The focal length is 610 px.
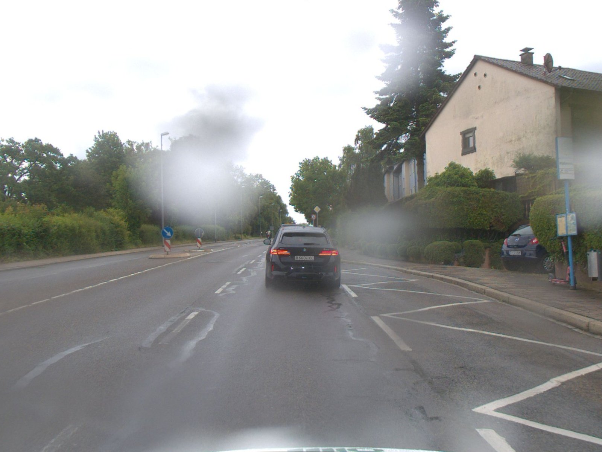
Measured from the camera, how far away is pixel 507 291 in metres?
13.5

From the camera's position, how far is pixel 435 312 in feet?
35.8

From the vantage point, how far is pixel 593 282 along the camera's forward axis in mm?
13803

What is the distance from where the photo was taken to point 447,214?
2403cm

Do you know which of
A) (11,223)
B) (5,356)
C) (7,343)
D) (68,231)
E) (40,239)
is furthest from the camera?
(68,231)

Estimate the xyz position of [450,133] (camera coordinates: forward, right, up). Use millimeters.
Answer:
(32614, 8031, 4751)

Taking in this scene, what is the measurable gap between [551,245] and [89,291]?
11.3m

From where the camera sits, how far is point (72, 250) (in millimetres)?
38038

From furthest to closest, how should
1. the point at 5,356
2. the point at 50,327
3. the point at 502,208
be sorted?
the point at 502,208, the point at 50,327, the point at 5,356

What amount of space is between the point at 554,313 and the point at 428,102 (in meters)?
32.8

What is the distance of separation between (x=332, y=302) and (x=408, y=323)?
4.46 metres

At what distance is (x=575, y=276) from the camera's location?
13.5m

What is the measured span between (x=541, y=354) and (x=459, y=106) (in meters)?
26.2

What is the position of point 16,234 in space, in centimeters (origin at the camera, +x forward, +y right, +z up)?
(3073, -1436, -42)

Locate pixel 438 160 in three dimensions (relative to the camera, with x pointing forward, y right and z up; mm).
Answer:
(33584, 7599, 3453)

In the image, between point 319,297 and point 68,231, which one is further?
point 68,231

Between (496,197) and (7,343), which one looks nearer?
(7,343)

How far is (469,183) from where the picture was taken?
25.8 meters

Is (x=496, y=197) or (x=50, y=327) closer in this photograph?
(x=50, y=327)

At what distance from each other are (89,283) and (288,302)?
5.82 meters

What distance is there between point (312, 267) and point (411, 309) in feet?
11.0

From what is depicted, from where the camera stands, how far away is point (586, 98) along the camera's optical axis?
1059 inches

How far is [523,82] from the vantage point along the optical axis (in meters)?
27.7
